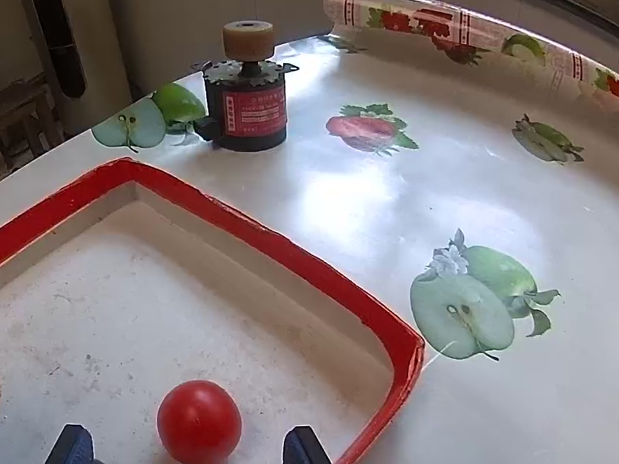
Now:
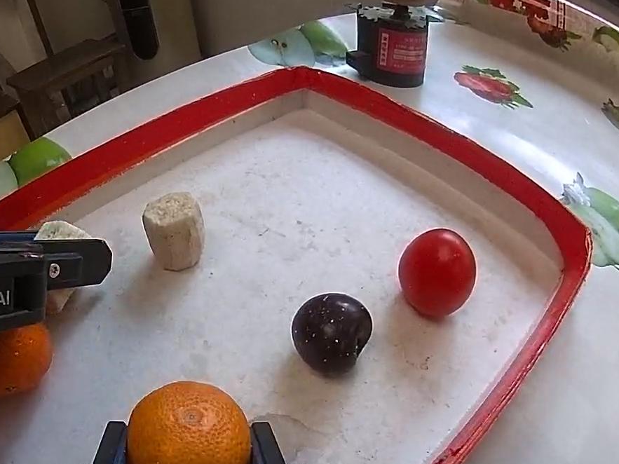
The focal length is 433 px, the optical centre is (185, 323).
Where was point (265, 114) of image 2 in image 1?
[90, 216]
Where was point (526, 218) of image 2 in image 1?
[351, 324]
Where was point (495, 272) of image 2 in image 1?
[298, 399]
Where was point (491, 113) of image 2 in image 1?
[361, 166]
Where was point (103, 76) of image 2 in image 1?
[32, 119]
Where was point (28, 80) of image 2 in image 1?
out of view
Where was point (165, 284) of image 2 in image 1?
out of view
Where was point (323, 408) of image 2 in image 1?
out of view
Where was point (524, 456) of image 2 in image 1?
out of view
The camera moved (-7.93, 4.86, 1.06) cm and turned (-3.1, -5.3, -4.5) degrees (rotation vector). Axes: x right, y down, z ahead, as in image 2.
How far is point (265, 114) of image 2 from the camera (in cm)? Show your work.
Same point in image 1: (90, 216)
Lens distortion: too large to triangulate
Estimated depth ≈ 24.5 cm
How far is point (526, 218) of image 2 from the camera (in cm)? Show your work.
Same point in image 1: (351, 324)
Lens distortion: too large to triangulate
Estimated depth ≈ 15.7 cm
